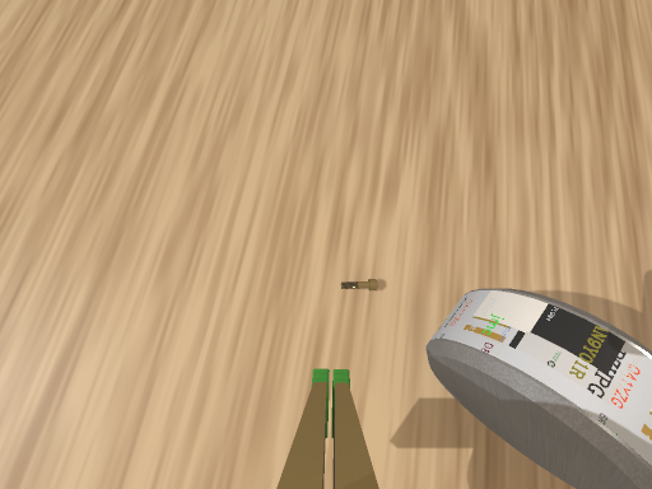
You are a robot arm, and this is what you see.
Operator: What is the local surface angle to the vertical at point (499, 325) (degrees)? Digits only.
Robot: 36
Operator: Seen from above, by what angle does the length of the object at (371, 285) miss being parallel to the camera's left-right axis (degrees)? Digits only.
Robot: 2
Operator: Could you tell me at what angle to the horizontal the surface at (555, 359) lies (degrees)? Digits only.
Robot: 32
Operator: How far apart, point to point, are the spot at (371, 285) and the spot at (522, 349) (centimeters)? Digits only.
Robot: 8.3
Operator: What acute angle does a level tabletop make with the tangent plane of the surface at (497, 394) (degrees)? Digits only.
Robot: 90
